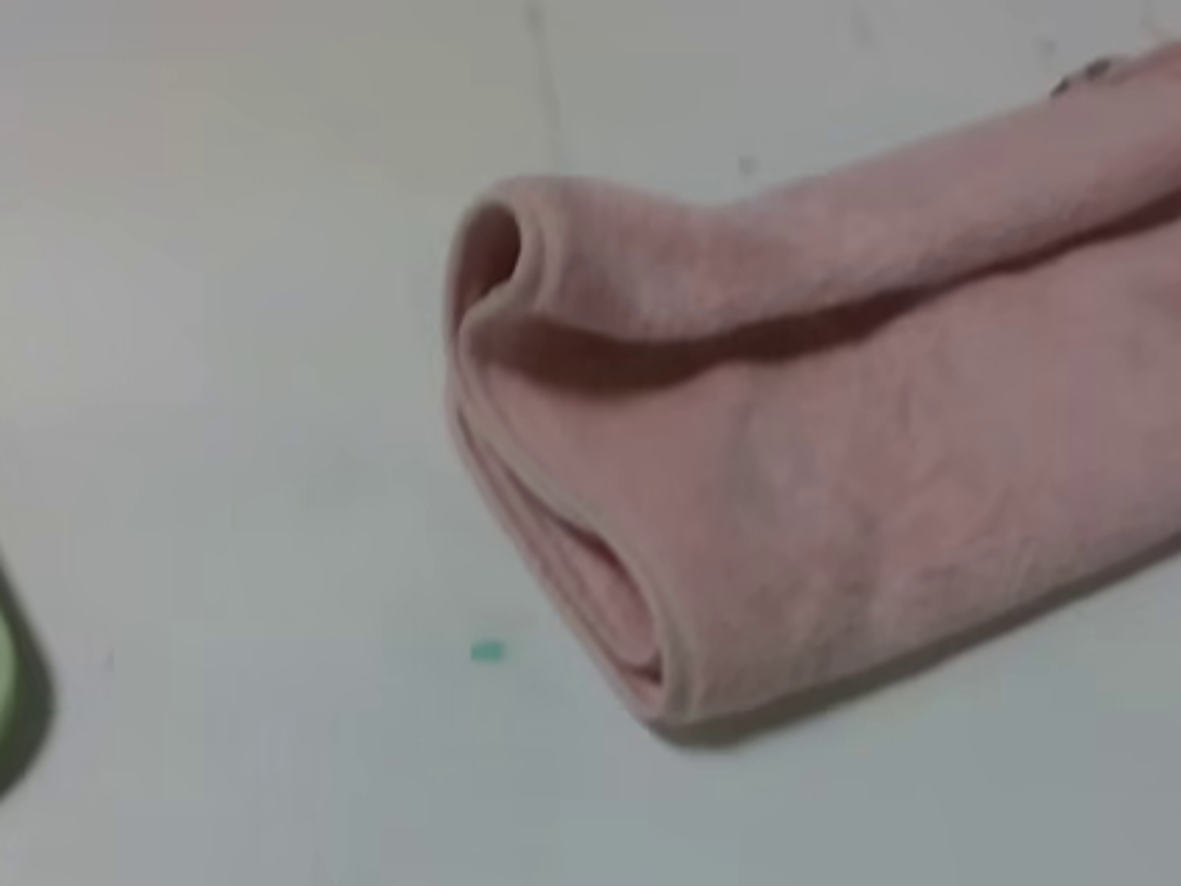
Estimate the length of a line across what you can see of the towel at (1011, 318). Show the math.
True size ≈ 13.3 cm
Opposite edges: (961, 129), (1081, 582)
Size in pixels = √((1081 − 961)² + (582 − 129)²) = 469 px
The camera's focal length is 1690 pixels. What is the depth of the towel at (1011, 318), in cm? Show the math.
Depth = focal length × true size / size in pixels = 1690 × 13.3 / 469 = 47.9 cm
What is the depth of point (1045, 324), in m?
0.467
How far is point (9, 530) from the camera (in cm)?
41.7
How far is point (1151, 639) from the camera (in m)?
0.451
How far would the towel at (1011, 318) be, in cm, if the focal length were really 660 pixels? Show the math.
Depth = focal length × true size / size in pixels = 660 × 13.3 / 469 = 18.7 cm
